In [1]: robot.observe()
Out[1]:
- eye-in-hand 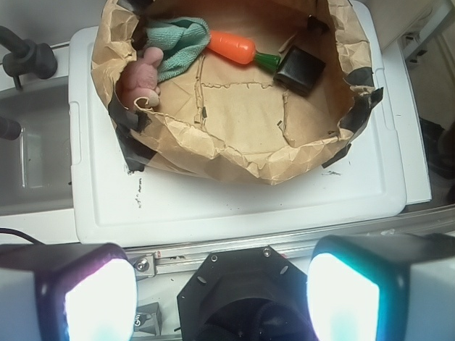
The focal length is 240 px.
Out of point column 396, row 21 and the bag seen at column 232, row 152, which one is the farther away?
point column 396, row 21
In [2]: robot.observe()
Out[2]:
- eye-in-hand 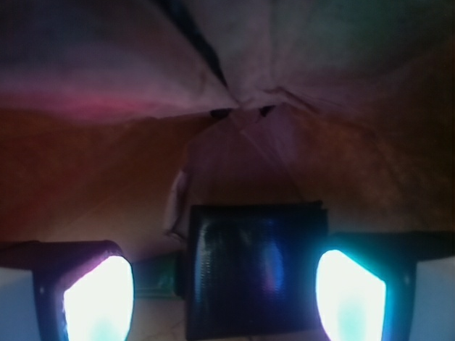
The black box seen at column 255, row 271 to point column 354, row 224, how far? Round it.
~0.05m
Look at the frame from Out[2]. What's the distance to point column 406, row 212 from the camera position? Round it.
~0.09m
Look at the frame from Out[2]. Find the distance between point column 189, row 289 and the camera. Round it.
~0.07m
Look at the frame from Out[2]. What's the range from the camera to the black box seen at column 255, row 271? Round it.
~0.08m
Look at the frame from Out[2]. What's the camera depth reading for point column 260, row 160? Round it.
~0.11m
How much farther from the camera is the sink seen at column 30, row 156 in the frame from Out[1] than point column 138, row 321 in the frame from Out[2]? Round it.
0.20m
